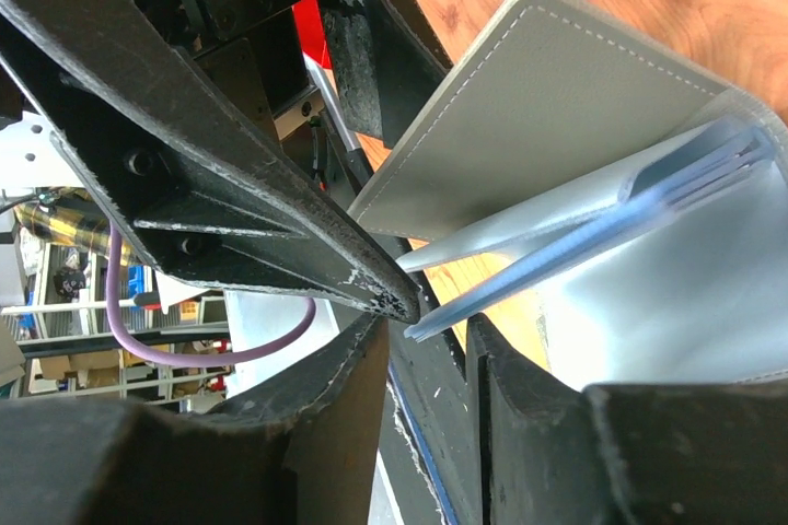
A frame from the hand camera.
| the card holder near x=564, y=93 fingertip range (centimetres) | 7.9 |
